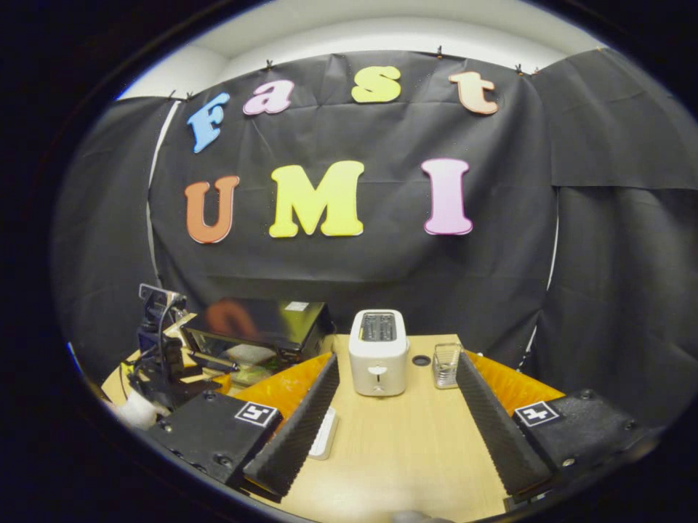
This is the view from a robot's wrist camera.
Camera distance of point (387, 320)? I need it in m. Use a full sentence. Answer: The camera sees point (387, 320) at a depth of 0.562 m.
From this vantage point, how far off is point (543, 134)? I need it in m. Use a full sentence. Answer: The camera sees point (543, 134) at a depth of 0.539 m.
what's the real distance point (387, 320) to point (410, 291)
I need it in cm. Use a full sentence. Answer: Point (387, 320) and point (410, 291) sit about 25.9 cm from each other.
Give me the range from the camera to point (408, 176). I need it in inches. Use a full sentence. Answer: The depth of point (408, 176) is 28.7 in.
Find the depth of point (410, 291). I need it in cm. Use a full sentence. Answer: Point (410, 291) sits 78.7 cm from the camera.
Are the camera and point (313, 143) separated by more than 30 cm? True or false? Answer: true
